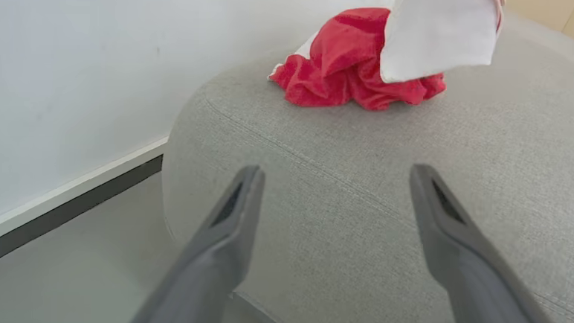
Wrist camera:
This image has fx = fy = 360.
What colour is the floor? Grey
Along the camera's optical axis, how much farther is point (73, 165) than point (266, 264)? 211 mm
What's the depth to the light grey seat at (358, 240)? 332 mm
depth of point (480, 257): 69 mm
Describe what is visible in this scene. Two dark gripper fingers reach in from the bottom of the view over a rounded, upholstered grey surface that looks like a seat. A crumpled piece of red and white fabric lies on it near the top. A pale wall with a dark strip along its base and a smooth grey floor are visible on the left.
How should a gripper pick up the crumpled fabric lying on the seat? Pinch a raised fold of the cloth between the fingers and lift it gently.
